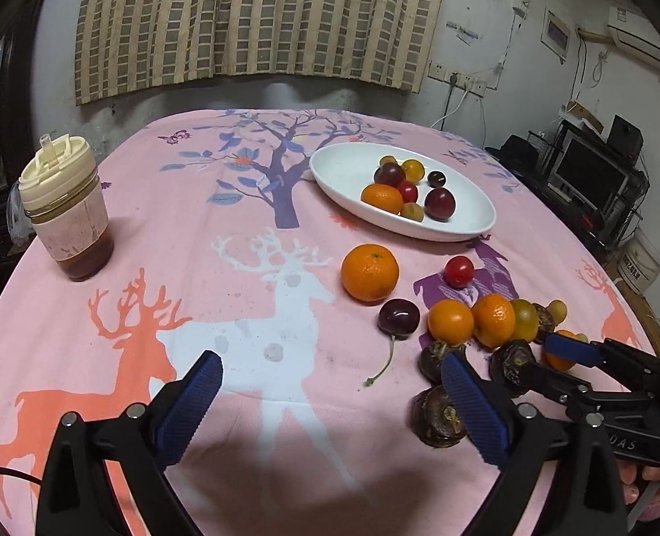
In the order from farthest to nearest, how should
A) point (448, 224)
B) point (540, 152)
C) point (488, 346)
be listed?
point (540, 152)
point (448, 224)
point (488, 346)

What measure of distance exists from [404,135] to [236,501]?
0.710 m

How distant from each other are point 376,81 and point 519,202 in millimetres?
695

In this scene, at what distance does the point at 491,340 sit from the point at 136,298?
0.280m

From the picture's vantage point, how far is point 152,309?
0.571 feet

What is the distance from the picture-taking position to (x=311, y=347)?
0.583ft

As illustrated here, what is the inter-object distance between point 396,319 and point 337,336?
0.140 ft

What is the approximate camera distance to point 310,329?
0.188 m

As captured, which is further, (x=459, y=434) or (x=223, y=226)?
(x=223, y=226)

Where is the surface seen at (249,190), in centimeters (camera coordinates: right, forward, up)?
(-9.9, 31.6, 9.6)

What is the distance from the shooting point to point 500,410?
6.4 centimetres

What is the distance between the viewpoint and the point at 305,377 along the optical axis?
0.160 metres

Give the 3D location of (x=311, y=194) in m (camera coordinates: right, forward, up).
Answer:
(-0.022, 0.310, 0.085)

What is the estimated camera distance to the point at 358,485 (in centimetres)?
11.4

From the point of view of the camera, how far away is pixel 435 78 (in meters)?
0.943

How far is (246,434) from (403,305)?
13.4 centimetres

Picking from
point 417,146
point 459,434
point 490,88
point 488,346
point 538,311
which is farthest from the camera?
point 490,88

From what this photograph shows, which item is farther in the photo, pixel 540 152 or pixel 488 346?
pixel 540 152

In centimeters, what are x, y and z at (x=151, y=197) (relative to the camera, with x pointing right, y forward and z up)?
(-21.7, 27.5, 8.8)

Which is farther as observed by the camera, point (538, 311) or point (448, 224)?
point (448, 224)

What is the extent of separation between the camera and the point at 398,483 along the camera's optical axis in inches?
4.51

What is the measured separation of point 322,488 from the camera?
111mm

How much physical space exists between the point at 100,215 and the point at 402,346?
27.9 centimetres
